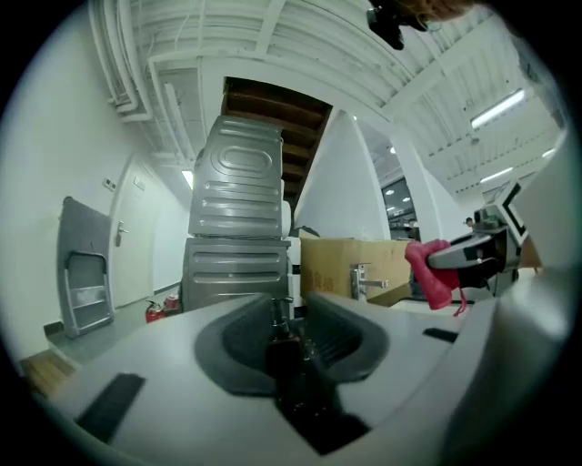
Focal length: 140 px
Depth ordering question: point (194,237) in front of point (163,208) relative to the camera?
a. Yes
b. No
a. Yes
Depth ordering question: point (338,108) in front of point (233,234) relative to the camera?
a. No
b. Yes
a. No
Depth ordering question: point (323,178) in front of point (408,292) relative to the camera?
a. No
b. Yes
a. No
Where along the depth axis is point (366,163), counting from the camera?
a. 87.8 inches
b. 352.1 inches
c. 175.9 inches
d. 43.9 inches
d. 43.9 inches
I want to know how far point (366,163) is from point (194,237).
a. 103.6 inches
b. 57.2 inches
b. 57.2 inches
